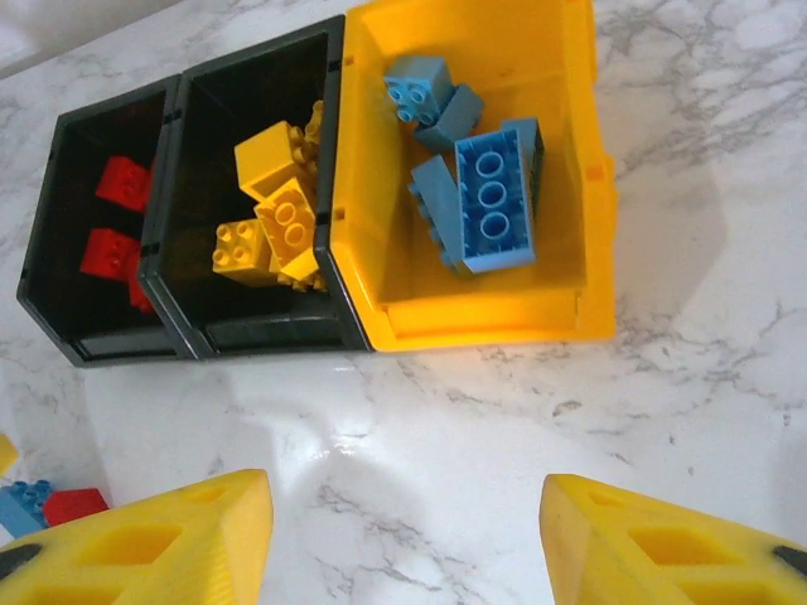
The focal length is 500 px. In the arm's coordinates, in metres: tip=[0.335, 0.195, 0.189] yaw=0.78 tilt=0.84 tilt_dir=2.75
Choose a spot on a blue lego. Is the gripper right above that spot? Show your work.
Blue lego: pixel (419, 81)
Where the gripper would land: (548, 482)
Error right in the picture ≈ -0.041 m
Error up in the picture ≈ 0.207 m
Picture right, in the arm's axes = (cos(yaw), sin(yaw)) = (cos(0.78), sin(0.78)) = (0.711, 0.703)
Picture up, in the arm's axes = (-sin(yaw), cos(yaw)) = (-0.703, 0.711)
Move = error right × picture right + error up × picture up = -0.041 × (0.711, 0.703) + 0.207 × (-0.703, 0.711) = (-0.175, 0.118) m
Target = tip + move = (0.335, 0.195) + (-0.175, 0.118) = (0.160, 0.313) m
Length of the move = √((-0.175)² + 0.118²) = 0.211 m
Lined up (within 0.02 m)? 0.211 ≥ 0.02, so no
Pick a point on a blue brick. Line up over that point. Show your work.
Blue brick: pixel (492, 177)
Where the gripper would land: (548, 482)
Error right in the picture ≈ -0.005 m
Error up in the picture ≈ 0.136 m
Picture right, in the arm's axes = (cos(yaw), sin(yaw)) = (cos(0.78), sin(0.78)) = (0.711, 0.703)
Picture up, in the arm's axes = (-sin(yaw), cos(yaw)) = (-0.703, 0.711)
Move = error right × picture right + error up × picture up = -0.005 × (0.711, 0.703) + 0.136 × (-0.703, 0.711) = (-0.099, 0.093) m
Target = tip + move = (0.335, 0.195) + (-0.099, 0.093) = (0.236, 0.288) m
Length of the move = √((-0.099)² + 0.093²) = 0.136 m
Already lined up (within 0.02 m)? 0.136 ≥ 0.02, so no
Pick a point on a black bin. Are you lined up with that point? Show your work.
Black bin: pixel (233, 95)
Where the gripper would land: (548, 482)
Error right in the picture ≈ -0.167 m
Error up in the picture ≈ 0.236 m
Picture right, in the arm's axes = (cos(yaw), sin(yaw)) = (cos(0.78), sin(0.78)) = (0.711, 0.703)
Picture up, in the arm's axes = (-sin(yaw), cos(yaw)) = (-0.703, 0.711)
Move = error right × picture right + error up × picture up = -0.167 × (0.711, 0.703) + 0.236 × (-0.703, 0.711) = (-0.285, 0.050) m
Target = tip + move = (0.335, 0.195) + (-0.285, 0.050) = (0.050, 0.245) m
Length of the move = √((-0.285)² + 0.050²) = 0.289 m
Lined up (within 0.02 m)? 0.289 ≥ 0.02, so no
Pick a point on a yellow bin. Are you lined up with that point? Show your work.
Yellow bin: pixel (522, 53)
Where the gripper would land: (548, 482)
Error right in the picture ≈ 0.012 m (measured in the arm's xy plane; from this camera angle, the point appears left of the landing spot)
Error up in the picture ≈ 0.226 m
Picture right, in the arm's axes = (cos(yaw), sin(yaw)) = (cos(0.78), sin(0.78)) = (0.711, 0.703)
Picture up, in the arm's axes = (-sin(yaw), cos(yaw)) = (-0.703, 0.711)
Move = error right × picture right + error up × picture up = 0.012 × (0.711, 0.703) + 0.226 × (-0.703, 0.711) = (-0.150, 0.169) m
Target = tip + move = (0.335, 0.195) + (-0.150, 0.169) = (0.185, 0.364) m
Length of the move = √((-0.150)² + 0.169²) = 0.226 m
Lined up (within 0.02 m)? 0.226 ≥ 0.02, so no
